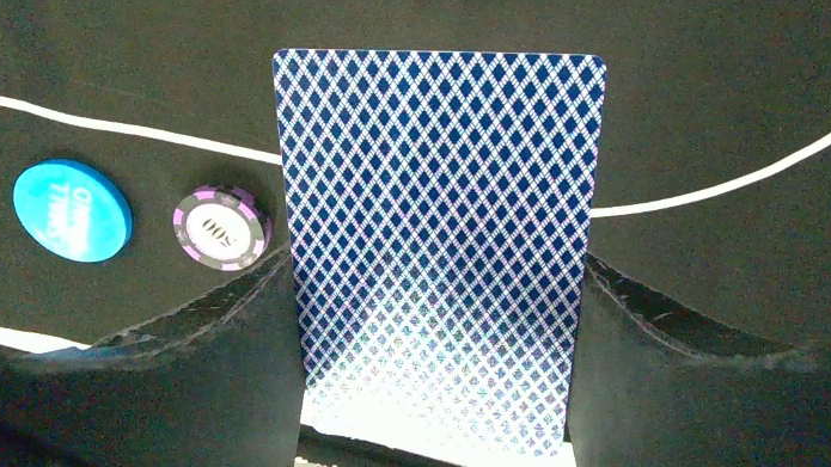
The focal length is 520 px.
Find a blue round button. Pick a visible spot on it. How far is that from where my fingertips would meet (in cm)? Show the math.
Where the fingertips would meet: at (432, 243), depth ≈ 14.9 cm
Blue round button: at (73, 210), depth ≈ 22.6 cm
Forward = object depth - fingertip depth = 22.6 - 14.9 = 7.7 cm
Right of the fingertips ≈ -15.9 cm
Down from the fingertips ≈ -0.5 cm
Distance = sqrt(forward^2 + right^2 + down^2) = sqrt(7.7^2 + (-15.9)^2 + (-0.5)^2) = 17.7 cm
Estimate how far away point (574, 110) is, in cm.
9.7
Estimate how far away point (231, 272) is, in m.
0.24
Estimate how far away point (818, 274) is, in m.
0.22
